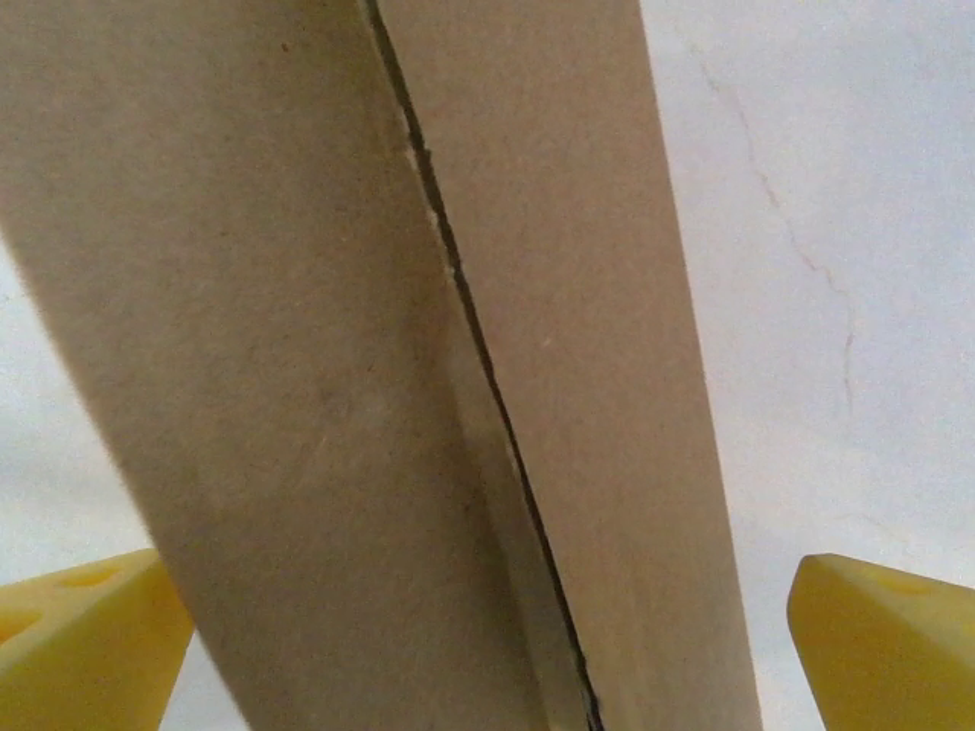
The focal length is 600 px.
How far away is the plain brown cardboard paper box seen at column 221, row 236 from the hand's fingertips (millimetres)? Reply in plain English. Distance from the fingertips to the plain brown cardboard paper box seen at column 221, row 236: 63 millimeters.
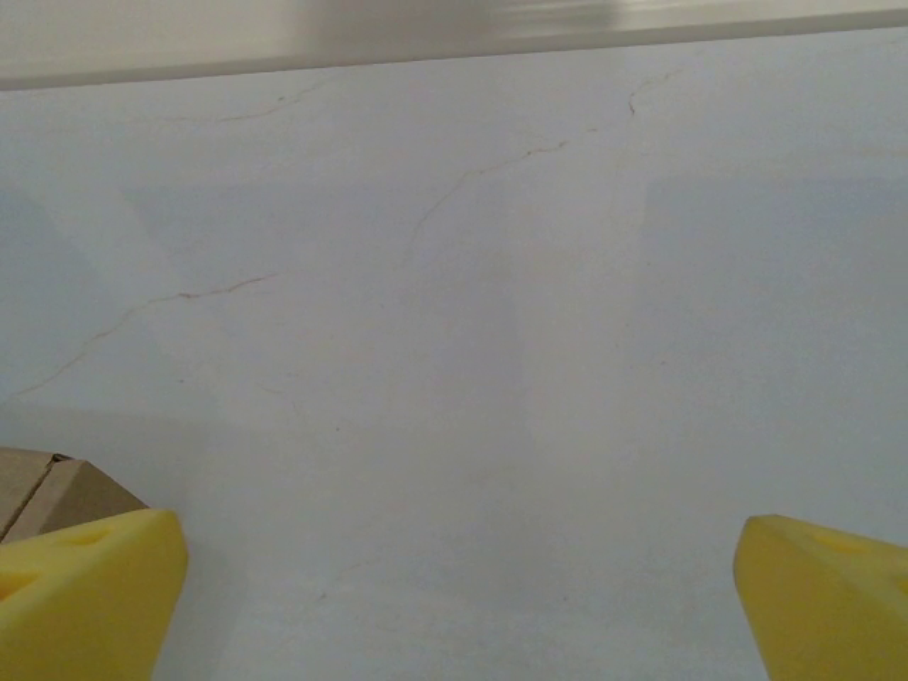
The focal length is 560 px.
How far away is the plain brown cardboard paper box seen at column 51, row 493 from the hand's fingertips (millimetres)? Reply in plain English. Distance from the fingertips to the plain brown cardboard paper box seen at column 51, row 493: 115 millimeters.
